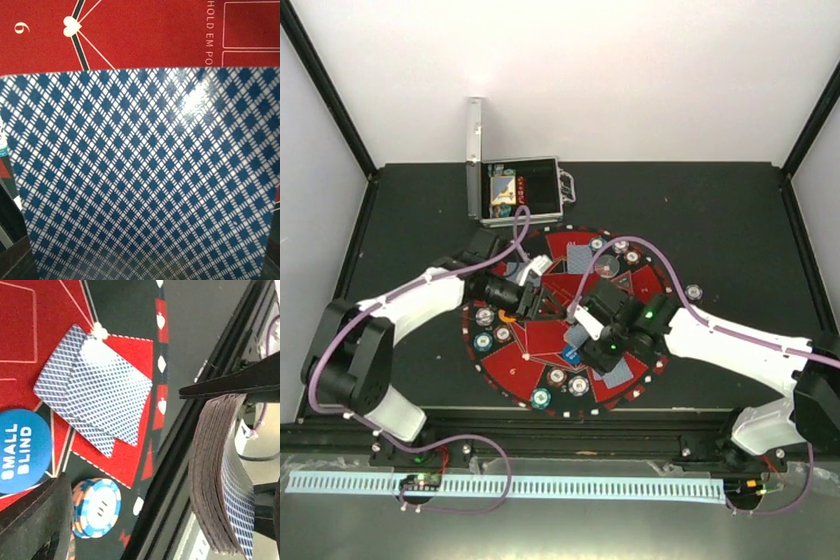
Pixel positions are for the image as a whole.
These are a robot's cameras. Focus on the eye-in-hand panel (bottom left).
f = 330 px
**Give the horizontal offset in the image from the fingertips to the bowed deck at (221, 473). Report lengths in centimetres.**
1.7 right

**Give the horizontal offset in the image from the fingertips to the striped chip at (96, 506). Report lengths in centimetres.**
5.5 left

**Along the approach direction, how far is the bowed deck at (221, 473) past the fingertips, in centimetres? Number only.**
2.3

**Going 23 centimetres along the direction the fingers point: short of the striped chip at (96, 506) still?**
No.

